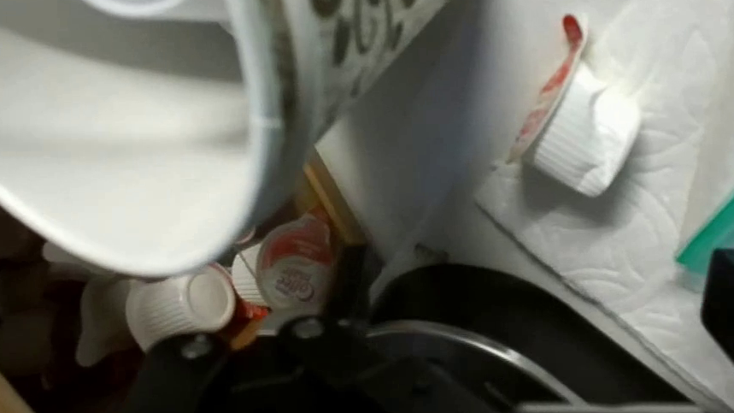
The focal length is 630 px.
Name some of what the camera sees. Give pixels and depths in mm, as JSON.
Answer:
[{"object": "embossed paper towel", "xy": [619, 234], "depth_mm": 198}]

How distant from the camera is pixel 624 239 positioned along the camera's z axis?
198 mm

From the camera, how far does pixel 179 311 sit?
0.793 ft

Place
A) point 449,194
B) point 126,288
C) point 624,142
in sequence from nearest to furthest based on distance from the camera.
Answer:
1. point 624,142
2. point 449,194
3. point 126,288

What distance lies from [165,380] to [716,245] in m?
0.155

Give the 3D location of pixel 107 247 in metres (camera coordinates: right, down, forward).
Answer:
(-0.047, 0.007, 0.119)

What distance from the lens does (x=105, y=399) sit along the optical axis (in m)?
0.270

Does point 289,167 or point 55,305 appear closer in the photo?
point 289,167

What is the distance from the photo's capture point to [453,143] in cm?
21.4

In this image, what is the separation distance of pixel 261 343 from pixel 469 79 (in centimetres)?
11.6

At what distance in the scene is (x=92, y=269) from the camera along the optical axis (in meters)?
0.255

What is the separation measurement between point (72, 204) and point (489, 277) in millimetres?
148

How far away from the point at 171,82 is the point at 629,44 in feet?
0.395

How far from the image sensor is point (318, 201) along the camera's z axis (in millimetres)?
250

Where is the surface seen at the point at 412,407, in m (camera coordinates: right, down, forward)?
(0.006, 0.028, 0.087)

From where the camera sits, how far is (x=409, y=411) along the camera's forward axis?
8.6 cm

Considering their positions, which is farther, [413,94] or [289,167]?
[413,94]

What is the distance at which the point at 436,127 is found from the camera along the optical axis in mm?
215
